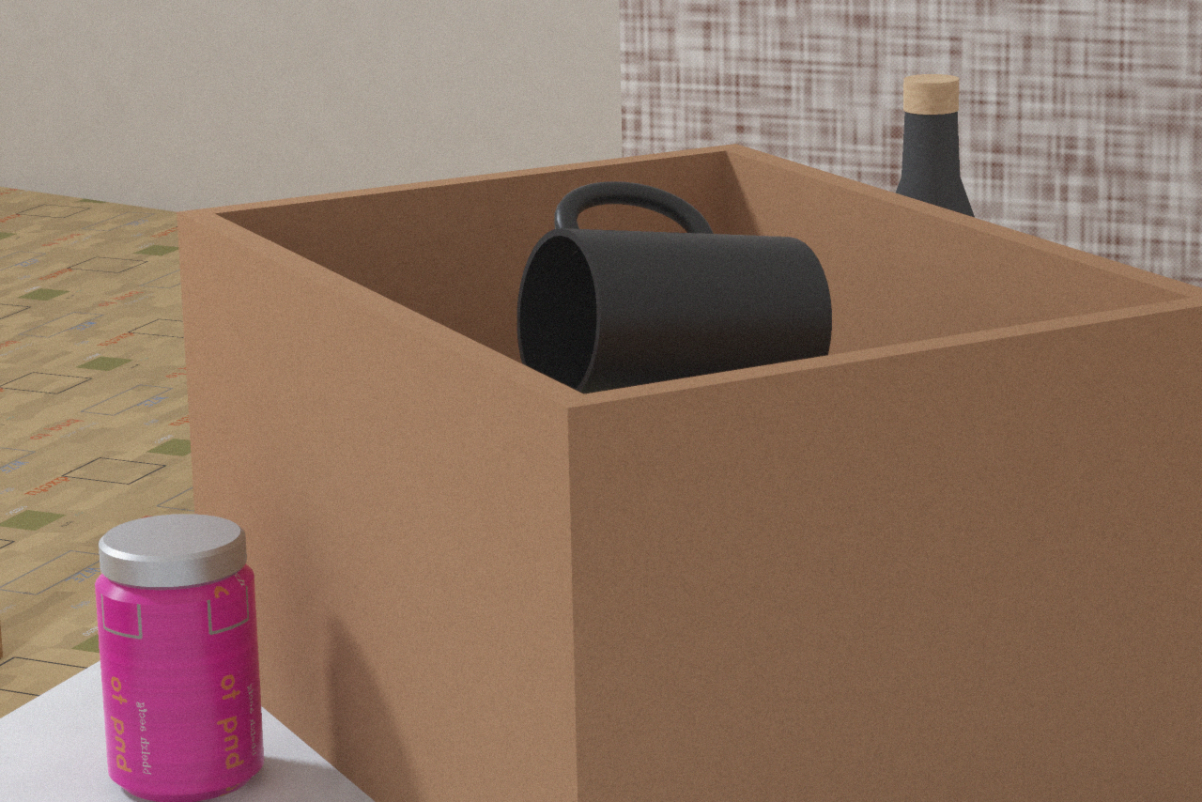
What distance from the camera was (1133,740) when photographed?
125.9 cm

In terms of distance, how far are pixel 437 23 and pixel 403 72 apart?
126 mm

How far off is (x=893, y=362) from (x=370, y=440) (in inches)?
9.17

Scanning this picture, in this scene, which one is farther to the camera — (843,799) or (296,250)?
(296,250)

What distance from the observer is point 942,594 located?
1197 millimetres

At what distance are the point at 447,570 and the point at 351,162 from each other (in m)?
4.57

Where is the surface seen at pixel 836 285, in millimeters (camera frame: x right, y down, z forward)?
(112, -55, 1481)

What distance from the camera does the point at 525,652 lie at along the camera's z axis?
1.16m

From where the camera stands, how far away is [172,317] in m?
5.20

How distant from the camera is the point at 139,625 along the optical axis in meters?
1.30

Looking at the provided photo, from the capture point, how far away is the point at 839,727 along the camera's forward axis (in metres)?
1.19

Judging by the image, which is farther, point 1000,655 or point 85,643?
point 85,643

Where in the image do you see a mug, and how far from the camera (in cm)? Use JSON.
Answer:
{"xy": [664, 297], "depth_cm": 126.8}

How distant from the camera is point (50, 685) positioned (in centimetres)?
352.1

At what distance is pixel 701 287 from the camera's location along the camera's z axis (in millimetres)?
1278

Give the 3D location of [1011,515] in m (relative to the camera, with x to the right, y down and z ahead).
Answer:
(0.159, 0.044, 1.203)

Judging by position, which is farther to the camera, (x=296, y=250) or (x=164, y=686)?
(x=296, y=250)

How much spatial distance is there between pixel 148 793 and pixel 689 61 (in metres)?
0.82
